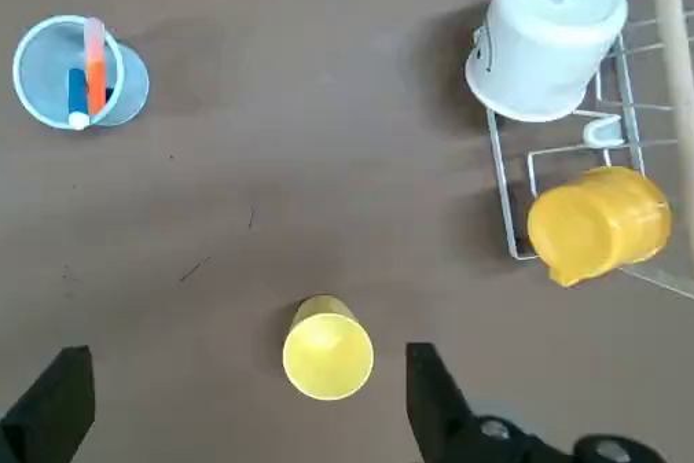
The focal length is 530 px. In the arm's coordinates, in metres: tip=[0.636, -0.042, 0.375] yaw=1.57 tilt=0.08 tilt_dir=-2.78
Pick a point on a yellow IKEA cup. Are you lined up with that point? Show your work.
Yellow IKEA cup: at (329, 349)
Where the gripper would land: (286, 199)
Error right in the picture ≈ 0.039 m
Error up in the picture ≈ -0.135 m
Picture right, in the arm's axes = (cos(yaw), sin(yaw)) = (cos(1.57), sin(1.57)) = (0.001, 1.000)
Picture up, in the arm's axes = (-sin(yaw), cos(yaw)) = (-1.000, 0.001)
Move = error right × picture right + error up × picture up = 0.039 × (0.001, 1.000) + (-0.135) × (-1.000, 0.001) = (0.135, 0.039) m
Target = tip + move = (0.636, -0.042) + (0.135, 0.039) = (0.771, -0.003) m
Length of the move = √(0.135² + 0.039²) = 0.141 m
Lined up (within 0.02 m)? 0.141 ≥ 0.02, so no
